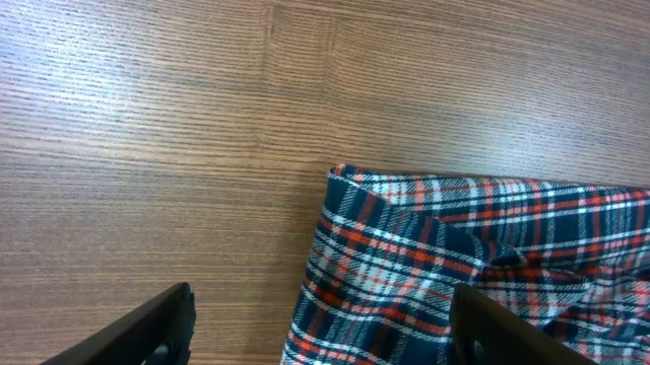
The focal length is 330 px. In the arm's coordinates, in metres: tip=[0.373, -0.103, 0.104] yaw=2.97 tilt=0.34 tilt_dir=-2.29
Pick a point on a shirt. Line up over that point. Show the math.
Shirt: at (458, 252)
Going straight down, the gripper lands at: (290, 207)
Gap right in the image ~ 0.095 m
Gap up in the image ~ -0.021 m
Image right, in the arm's axes = (cos(yaw), sin(yaw)) = (cos(2.97), sin(2.97)) = (-0.985, 0.171)
Image up, in the arm's axes = (-sin(yaw), cos(yaw)) = (-0.171, -0.985)
Move = gap right * image right + gap up * image up = 0.095 * (-0.985, 0.171) + (-0.021) * (-0.171, -0.985) = (-0.090, 0.037) m
New position = tip + move = (0.373, -0.103) + (-0.090, 0.037) = (0.283, -0.066) m
Length of the move = sqrt((-0.090)**2 + 0.037**2) = 0.097 m
Lined up before moving (within 0.02 m)? 0.097 >= 0.02, so no
